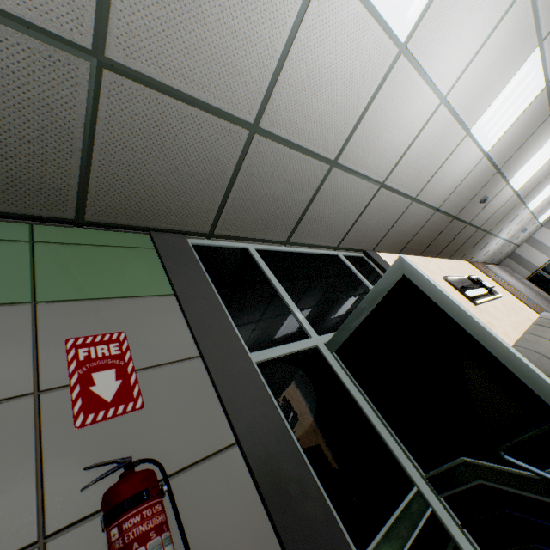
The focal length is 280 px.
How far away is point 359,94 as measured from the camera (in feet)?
7.64

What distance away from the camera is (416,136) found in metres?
3.12

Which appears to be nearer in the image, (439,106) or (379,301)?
(379,301)

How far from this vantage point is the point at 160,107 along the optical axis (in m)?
1.67

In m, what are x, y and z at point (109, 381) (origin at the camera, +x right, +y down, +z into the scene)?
(-0.76, 0.49, 1.27)

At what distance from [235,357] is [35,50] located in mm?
1811

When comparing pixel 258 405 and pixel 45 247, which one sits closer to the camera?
pixel 258 405

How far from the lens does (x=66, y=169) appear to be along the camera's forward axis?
1.65 m

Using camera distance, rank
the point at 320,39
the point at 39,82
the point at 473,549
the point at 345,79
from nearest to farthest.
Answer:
the point at 39,82 < the point at 473,549 < the point at 320,39 < the point at 345,79

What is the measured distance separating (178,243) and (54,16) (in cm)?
139

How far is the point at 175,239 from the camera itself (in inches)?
91.0

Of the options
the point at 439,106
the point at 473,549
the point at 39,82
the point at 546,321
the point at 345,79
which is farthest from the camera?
the point at 546,321

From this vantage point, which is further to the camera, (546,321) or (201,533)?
(546,321)

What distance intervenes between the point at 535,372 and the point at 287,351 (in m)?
1.32

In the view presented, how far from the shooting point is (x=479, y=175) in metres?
4.68

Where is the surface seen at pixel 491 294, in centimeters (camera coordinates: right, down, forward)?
(480, 43, 609)

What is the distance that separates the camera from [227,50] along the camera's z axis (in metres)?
1.64

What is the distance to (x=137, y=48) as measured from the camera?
56.8 inches

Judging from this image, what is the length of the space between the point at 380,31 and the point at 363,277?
258 centimetres

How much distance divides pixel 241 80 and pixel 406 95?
1726 mm

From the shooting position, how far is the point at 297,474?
1.32 metres

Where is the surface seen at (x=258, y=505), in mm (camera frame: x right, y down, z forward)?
(-72, 987, 1177)

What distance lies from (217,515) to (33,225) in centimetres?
194
